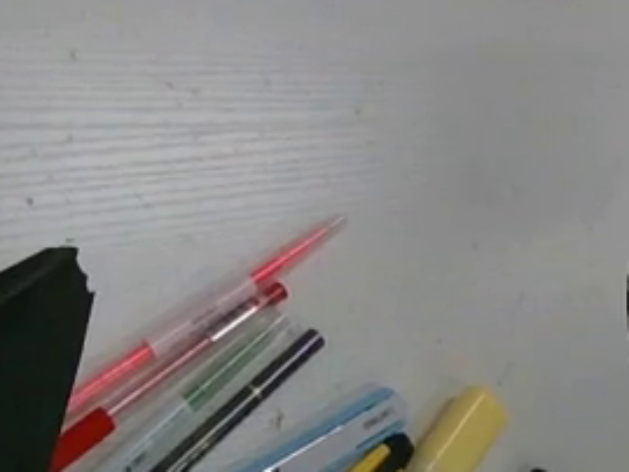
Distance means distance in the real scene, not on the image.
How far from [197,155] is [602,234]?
217 mm

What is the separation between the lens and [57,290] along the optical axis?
143 mm

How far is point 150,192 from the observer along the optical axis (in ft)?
1.20

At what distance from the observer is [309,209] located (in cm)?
39.4

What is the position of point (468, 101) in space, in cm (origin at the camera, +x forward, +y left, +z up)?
(44.7, -7.7, 6.7)

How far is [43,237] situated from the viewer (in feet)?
1.12

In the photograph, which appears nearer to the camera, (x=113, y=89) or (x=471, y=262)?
(x=113, y=89)

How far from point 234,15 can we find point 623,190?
22.7 centimetres

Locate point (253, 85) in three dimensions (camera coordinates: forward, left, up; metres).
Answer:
(0.396, 0.026, 0.066)

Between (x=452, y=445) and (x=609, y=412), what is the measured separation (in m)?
0.10

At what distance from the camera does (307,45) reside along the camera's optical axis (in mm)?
414

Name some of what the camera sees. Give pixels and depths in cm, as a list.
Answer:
- outer red pen (197,328): 35.9 cm

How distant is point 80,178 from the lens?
0.35m

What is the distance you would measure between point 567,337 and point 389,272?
101 millimetres

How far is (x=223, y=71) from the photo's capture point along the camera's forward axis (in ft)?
1.28

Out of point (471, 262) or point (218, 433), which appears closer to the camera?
point (218, 433)

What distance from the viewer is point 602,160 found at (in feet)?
1.57

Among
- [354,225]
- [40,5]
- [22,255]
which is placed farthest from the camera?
[354,225]
